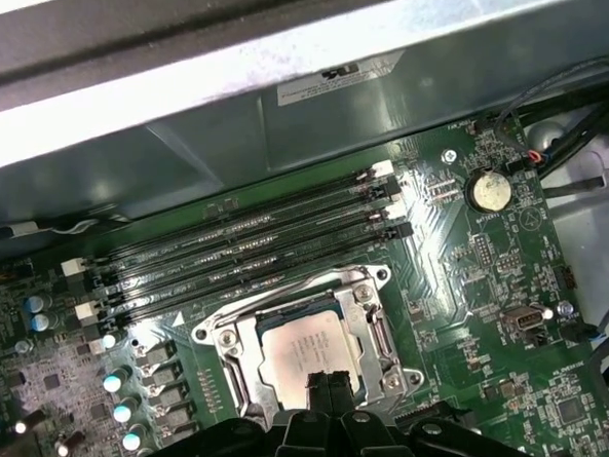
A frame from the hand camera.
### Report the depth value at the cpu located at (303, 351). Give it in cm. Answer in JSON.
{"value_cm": 19.5}

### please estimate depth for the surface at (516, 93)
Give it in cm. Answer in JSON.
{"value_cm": 19.4}

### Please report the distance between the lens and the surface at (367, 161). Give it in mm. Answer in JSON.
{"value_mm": 205}

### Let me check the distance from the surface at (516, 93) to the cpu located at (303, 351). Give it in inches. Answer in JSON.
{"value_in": 6.3}

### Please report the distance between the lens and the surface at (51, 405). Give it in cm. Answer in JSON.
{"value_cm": 19.4}

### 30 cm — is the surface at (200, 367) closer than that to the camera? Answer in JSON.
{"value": true}

